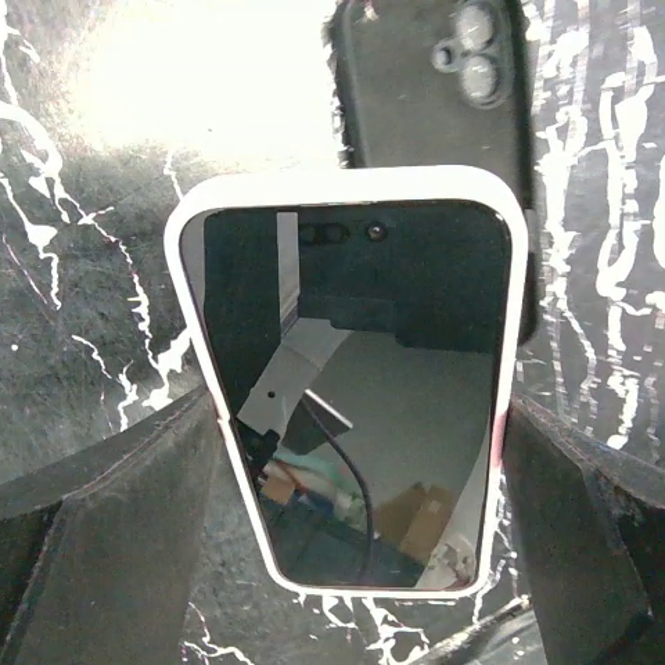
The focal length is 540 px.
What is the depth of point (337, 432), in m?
0.146
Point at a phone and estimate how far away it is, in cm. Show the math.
Location: (352, 297)
Edge pixels: (207, 382), (511, 382)
Span in pixels = 511 - 207 = 304 px
Actual span ~ 7.6 cm
Distance from the camera = focal length * actual span / span in pixels = 540 * 7.6 / 304 = 13.5 cm
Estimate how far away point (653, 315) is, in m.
0.292
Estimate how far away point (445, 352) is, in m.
0.129
